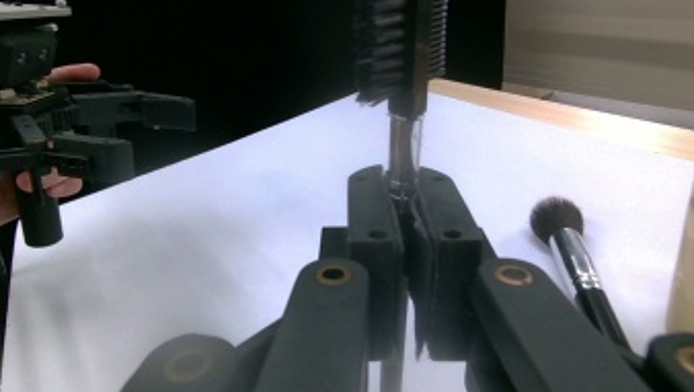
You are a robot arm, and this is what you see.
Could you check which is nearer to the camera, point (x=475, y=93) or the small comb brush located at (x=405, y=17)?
the small comb brush located at (x=405, y=17)
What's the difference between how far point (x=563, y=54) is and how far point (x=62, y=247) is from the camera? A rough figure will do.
1.11 m
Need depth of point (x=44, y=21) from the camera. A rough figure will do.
0.30 m
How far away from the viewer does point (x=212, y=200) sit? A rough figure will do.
0.45 m
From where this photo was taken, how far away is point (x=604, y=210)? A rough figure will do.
0.32 m
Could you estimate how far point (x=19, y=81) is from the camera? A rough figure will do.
0.28 m
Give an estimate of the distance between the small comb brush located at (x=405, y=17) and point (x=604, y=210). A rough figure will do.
0.31 m
